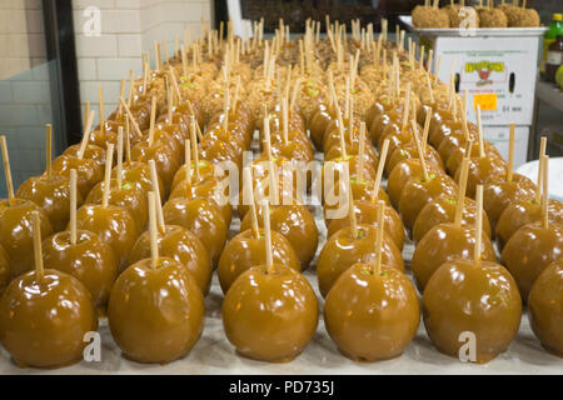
Question: Could you work out the distance between the caramel apple at x=472, y=305 and the glossy caramel apple at x=155, y=311 in cm? Leave out the unit.
Answer: 26.0

Question: In this picture, how far from the camera is the glossy caramel apple at x=155, y=311 in cm? Leave out the unit.
Answer: 85.0

Question: Depth to the caramel apple at x=472, y=305, please. Answer in cm. Leave out the unit.
Answer: 85.5

Question: What's the depth of point x=165, y=338 in this frame in cm? Leave out the unit.
Answer: 85.3

Question: Estimate the distance from the camera to point x=75, y=246. Answer in cm. Leave out the unit.
Answer: 92.3

Question: What's the depth of point x=144, y=275 in this frame in cm? Leave out the unit.
Answer: 86.0

Question: How far from the camera would you say point x=142, y=250 is in cm? Leave out the unit.
Answer: 94.9

